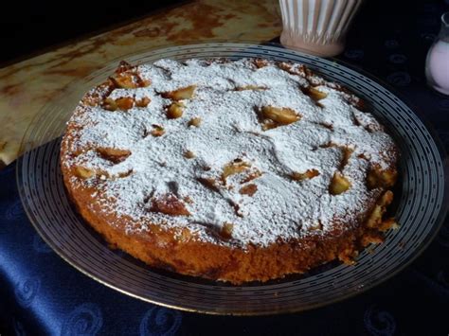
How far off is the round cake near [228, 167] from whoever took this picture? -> About 59.3 centimetres.
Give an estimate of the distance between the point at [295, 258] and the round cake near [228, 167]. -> About 9.4 centimetres.
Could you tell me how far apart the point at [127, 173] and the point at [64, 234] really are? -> About 6.8 centimetres.
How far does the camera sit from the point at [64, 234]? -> About 55.4 centimetres.
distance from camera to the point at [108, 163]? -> About 59.5 centimetres.
